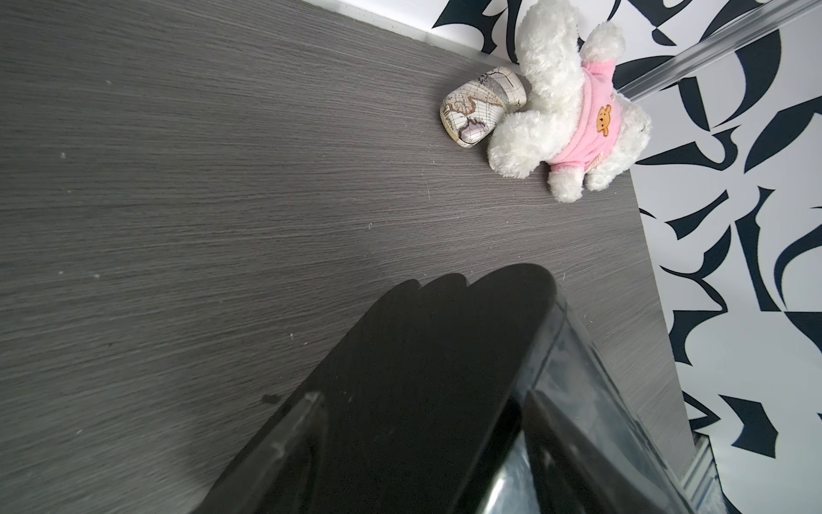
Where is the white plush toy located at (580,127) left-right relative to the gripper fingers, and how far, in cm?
Roughly 21.9 cm to the right for the white plush toy located at (580,127).
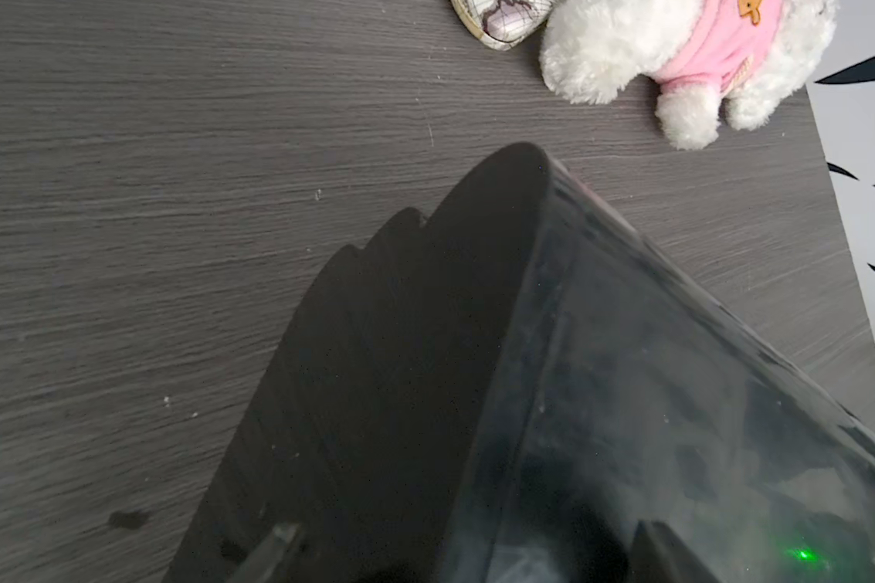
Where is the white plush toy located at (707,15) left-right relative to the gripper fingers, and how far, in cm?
Roughly 18.4 cm to the right for the white plush toy located at (707,15).
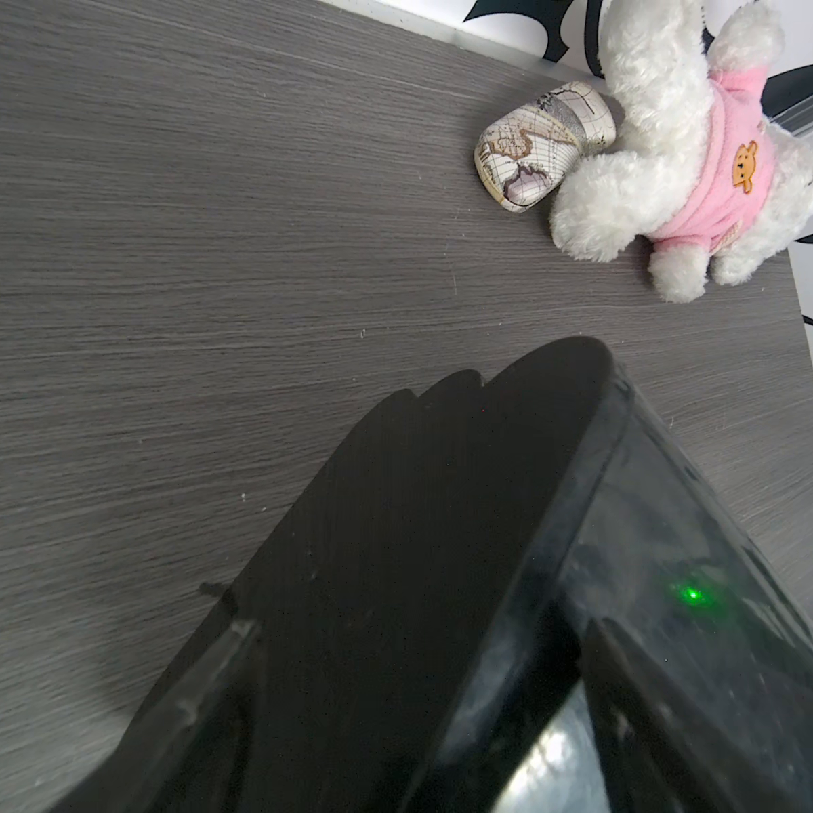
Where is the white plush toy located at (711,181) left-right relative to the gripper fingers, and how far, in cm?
Roughly 24.8 cm to the right for the white plush toy located at (711,181).
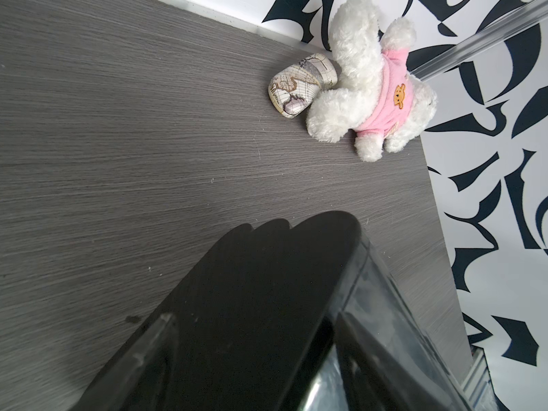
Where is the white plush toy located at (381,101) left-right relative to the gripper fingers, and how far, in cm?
Roughly 21.9 cm to the right for the white plush toy located at (381,101).
